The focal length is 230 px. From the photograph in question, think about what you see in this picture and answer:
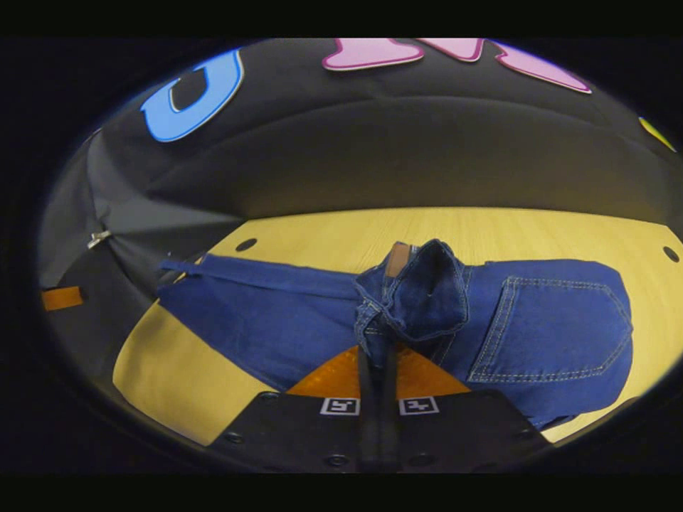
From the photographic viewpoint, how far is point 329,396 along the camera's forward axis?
77 mm

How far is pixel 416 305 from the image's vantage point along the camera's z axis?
145 millimetres

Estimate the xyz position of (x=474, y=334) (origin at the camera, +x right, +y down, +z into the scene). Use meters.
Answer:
(0.093, 0.065, 0.133)

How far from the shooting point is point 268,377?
0.569ft

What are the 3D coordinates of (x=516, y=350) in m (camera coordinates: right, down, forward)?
(0.119, 0.075, 0.109)

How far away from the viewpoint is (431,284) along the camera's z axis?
147mm

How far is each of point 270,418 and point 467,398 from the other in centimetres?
6.9

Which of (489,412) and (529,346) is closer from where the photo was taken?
(489,412)

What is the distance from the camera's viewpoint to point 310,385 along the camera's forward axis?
8.7 cm

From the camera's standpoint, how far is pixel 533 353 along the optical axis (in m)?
0.100

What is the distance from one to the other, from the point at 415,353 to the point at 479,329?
6.2 centimetres

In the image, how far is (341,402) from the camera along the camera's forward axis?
0.068 meters

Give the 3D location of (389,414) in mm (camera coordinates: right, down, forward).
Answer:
(14, 61, 58)

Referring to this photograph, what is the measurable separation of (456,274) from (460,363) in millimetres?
72

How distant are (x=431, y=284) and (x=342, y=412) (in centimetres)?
11.4

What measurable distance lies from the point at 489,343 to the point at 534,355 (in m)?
0.038

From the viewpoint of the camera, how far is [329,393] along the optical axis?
0.080 m

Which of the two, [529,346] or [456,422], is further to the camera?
[529,346]

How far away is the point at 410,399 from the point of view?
65mm

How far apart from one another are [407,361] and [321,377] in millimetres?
46
